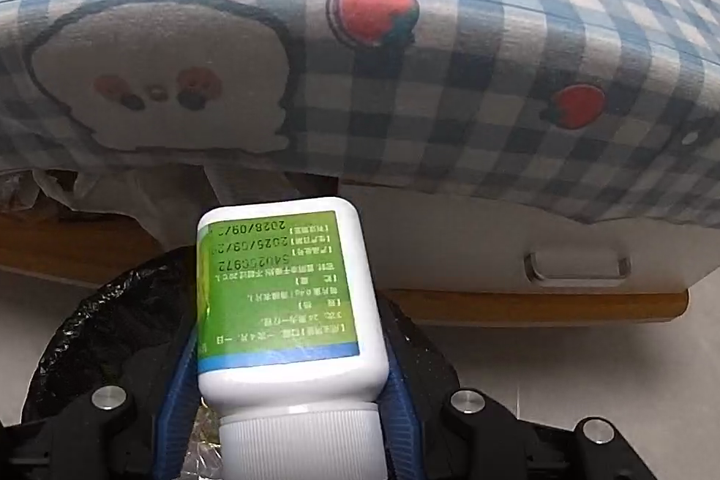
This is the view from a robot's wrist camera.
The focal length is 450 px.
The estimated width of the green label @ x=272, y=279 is 0.032m.
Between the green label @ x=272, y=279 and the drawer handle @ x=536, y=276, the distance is 0.280m.
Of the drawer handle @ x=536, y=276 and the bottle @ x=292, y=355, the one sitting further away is the drawer handle.
